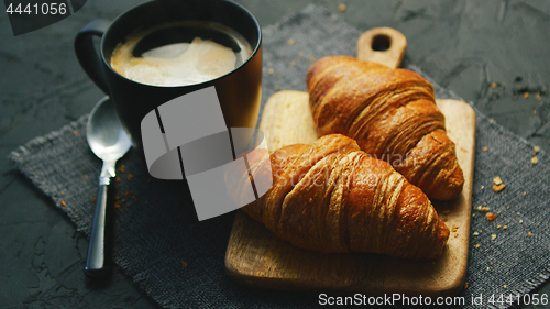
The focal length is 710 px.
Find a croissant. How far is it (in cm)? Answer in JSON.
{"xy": [345, 202], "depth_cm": 40.0}
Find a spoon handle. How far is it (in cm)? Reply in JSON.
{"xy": [98, 234], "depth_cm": 43.1}
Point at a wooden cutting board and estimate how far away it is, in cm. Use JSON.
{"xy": [351, 267], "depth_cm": 41.0}
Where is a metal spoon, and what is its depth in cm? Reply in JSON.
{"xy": [108, 152], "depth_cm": 48.2}
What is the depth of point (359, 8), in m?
0.607
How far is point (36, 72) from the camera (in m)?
0.558
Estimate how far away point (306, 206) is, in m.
0.405
